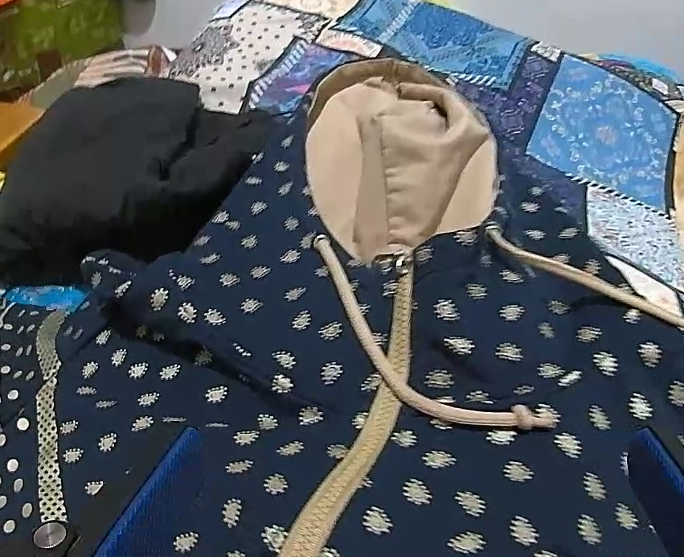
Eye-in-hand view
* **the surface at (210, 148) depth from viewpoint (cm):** 36.2
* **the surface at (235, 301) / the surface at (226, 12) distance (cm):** 51.9
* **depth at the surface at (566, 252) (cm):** 27.1
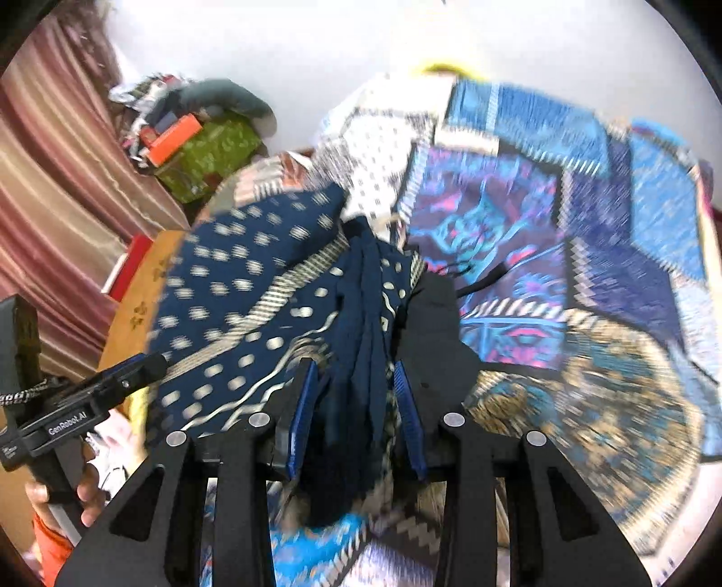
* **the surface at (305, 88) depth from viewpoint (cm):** 102.8
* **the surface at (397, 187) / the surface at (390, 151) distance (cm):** 6.1
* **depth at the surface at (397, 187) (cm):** 31.0
